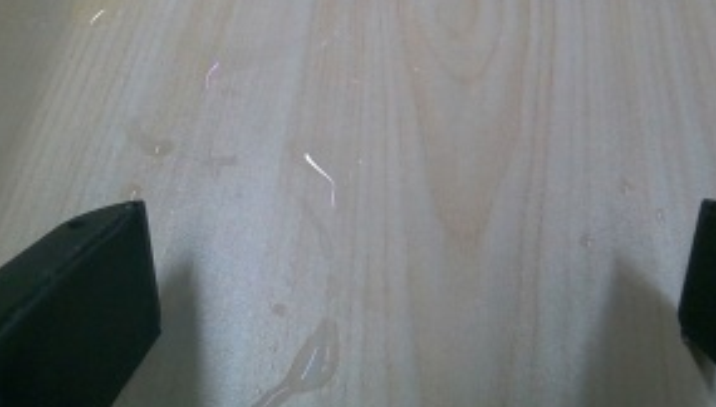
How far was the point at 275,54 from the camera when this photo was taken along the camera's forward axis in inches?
4.93

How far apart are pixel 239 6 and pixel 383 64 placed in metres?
0.039

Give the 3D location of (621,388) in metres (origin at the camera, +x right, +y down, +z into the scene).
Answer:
(0.046, 0.032, 0.095)

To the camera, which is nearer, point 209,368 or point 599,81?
point 209,368

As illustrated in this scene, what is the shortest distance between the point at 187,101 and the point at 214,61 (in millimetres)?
12

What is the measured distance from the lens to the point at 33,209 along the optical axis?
0.355ft

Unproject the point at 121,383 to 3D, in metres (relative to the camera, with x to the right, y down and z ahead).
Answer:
(-0.032, 0.025, 0.076)

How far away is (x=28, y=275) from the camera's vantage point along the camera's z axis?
6.4cm

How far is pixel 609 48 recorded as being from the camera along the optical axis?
0.416 ft

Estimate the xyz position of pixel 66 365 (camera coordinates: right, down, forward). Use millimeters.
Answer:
(-34, 19, 64)

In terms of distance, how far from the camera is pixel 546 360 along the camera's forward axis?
0.318 ft

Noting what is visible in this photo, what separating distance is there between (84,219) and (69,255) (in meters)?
0.011

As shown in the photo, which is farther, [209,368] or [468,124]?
[468,124]

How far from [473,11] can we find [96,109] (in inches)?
3.54

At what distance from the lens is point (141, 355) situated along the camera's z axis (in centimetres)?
8.4

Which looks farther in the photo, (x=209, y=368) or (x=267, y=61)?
(x=267, y=61)

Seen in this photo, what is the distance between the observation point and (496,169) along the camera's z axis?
0.370ft

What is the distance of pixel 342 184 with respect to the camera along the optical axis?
111 mm

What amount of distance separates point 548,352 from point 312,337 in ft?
0.138

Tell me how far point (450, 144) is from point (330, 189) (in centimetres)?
2.7

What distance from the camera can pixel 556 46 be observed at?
0.127 m
